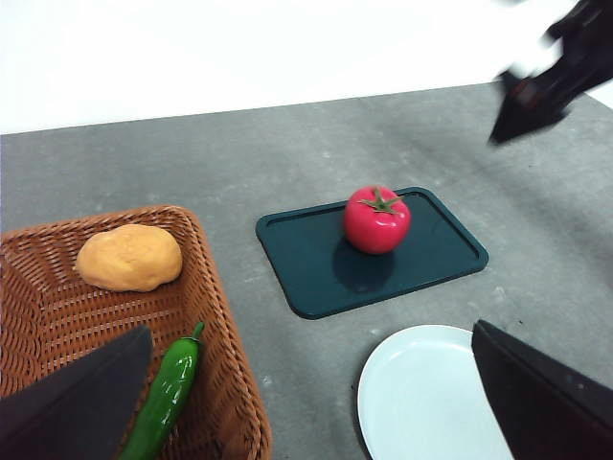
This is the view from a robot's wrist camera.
1. Alignment to the green pepper at (168, 393), two components please: lateral and vertical. Give it in inches. A rough figure will do.
The lateral and vertical move bringing the gripper in line with the green pepper at (168, 393) is 5 inches to the left and 7 inches down.
2. How far ahead of your fingertips is the green pepper at (168, 393), counting only the way the gripper faces? Give it in inches. A rough figure will do.
Measured along the approach axis, the fingertips are short of the green pepper at (168, 393) by 7 inches.
